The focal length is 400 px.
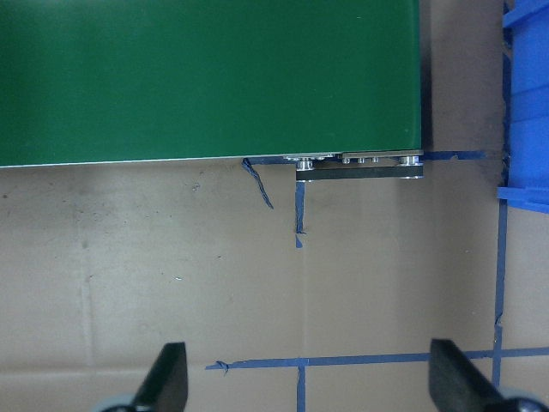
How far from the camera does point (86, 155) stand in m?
0.38

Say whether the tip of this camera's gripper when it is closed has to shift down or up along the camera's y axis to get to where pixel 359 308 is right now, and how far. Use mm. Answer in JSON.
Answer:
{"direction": "down", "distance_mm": 64}

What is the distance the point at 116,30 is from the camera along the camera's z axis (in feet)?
1.21

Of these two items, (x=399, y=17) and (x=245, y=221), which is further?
(x=245, y=221)

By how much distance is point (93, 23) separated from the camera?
367mm

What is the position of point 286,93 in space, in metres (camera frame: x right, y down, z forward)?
(0.010, -0.107, 0.378)

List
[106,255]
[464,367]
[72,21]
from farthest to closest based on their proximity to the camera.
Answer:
1. [106,255]
2. [72,21]
3. [464,367]

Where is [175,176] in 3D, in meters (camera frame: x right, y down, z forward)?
(-0.114, -0.033, 0.450)

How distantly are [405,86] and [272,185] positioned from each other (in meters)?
0.17

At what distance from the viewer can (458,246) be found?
0.47m

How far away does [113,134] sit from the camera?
1.235 ft

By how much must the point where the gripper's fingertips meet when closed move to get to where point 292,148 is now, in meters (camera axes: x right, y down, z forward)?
(0.003, -0.113, 0.221)

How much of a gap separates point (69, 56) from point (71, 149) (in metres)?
0.09

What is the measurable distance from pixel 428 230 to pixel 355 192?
9.7 cm

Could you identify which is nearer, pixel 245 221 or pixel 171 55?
pixel 171 55

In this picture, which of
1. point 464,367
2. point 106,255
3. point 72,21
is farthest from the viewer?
point 106,255

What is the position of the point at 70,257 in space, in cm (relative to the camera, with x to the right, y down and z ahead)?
(-23.4, 5.8, 45.5)

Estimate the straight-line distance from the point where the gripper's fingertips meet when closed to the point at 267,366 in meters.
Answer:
0.34

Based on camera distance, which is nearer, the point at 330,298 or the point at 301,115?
the point at 301,115

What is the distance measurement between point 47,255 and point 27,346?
4.43 inches

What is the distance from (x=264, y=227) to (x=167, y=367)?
0.34 m

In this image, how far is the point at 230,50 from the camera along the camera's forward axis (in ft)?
1.22

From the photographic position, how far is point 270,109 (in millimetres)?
379

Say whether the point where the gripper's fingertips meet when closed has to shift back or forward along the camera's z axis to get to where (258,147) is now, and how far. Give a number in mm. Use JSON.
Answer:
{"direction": "forward", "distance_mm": 221}

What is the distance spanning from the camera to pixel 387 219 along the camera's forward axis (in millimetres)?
463

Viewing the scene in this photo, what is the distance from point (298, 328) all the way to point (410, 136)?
0.25 meters

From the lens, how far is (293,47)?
37.4cm
